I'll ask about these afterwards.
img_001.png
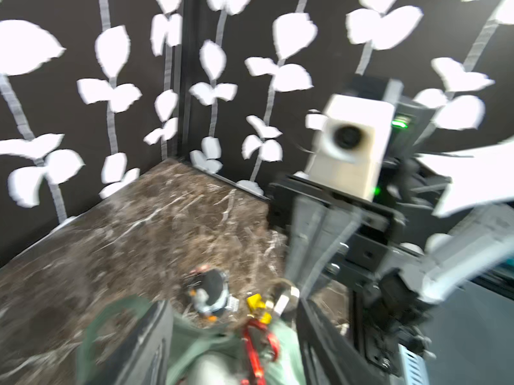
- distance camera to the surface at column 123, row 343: 6.5 centimeters
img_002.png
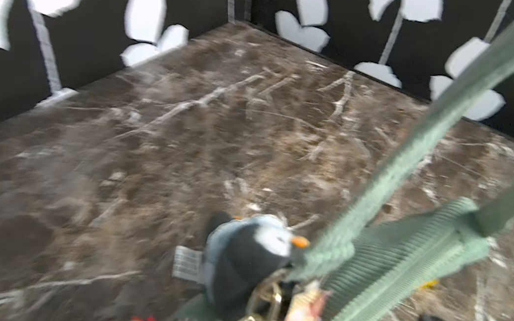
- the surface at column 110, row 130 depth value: 47.9 centimeters
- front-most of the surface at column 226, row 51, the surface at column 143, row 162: The surface at column 143, row 162
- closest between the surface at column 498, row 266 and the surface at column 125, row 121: The surface at column 498, row 266
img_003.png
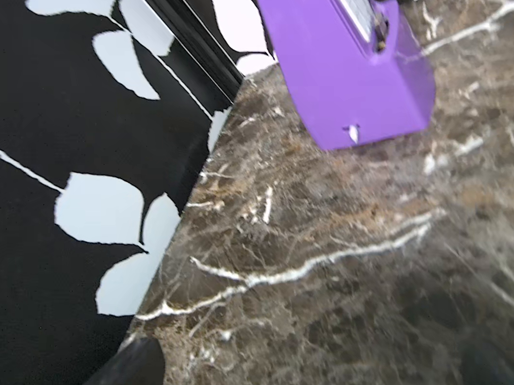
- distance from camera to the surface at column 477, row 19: 26.6 centimeters
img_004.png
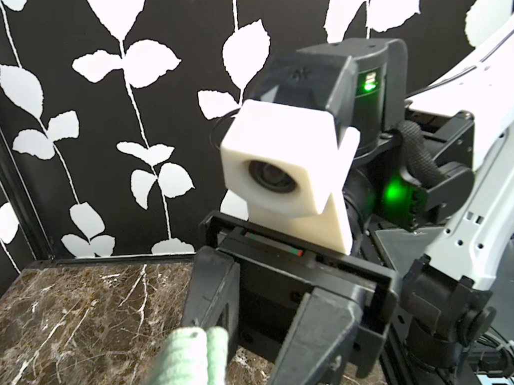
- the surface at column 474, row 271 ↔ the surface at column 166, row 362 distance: 40.2 centimeters
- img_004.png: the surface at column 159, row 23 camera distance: 59.0 centimeters
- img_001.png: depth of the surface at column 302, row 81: 64.5 centimeters
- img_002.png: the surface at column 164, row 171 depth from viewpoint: 43.7 centimeters
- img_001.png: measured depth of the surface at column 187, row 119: 82.1 centimeters
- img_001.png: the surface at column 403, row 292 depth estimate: 45.8 centimeters
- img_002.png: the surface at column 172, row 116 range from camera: 51.0 centimeters
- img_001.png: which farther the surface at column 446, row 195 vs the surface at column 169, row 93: The surface at column 169, row 93
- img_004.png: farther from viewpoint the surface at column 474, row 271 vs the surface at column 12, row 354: The surface at column 12, row 354
